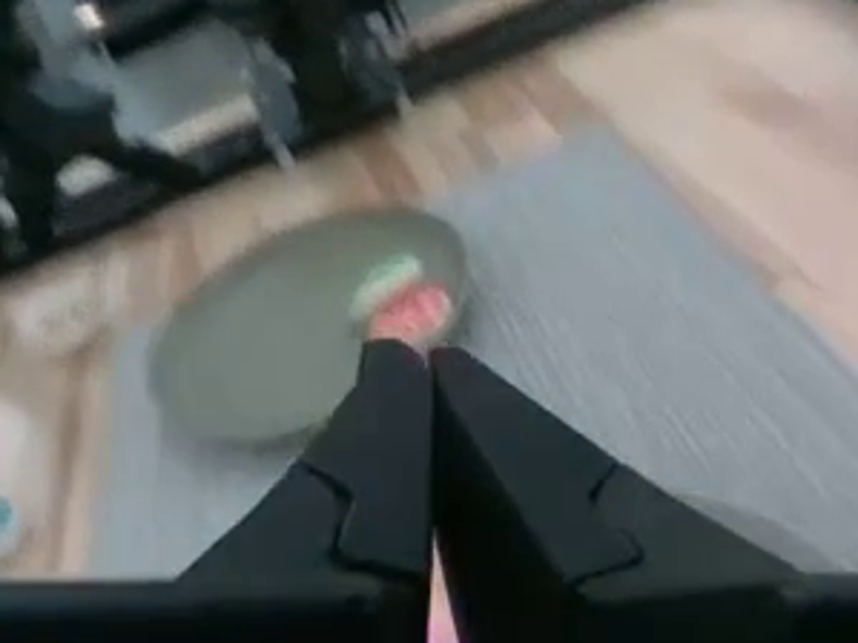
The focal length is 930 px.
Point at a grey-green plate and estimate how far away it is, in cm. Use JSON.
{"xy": [253, 357], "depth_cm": 53.7}
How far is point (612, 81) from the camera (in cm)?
67.4
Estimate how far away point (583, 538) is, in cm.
6.2
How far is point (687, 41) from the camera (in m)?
0.680
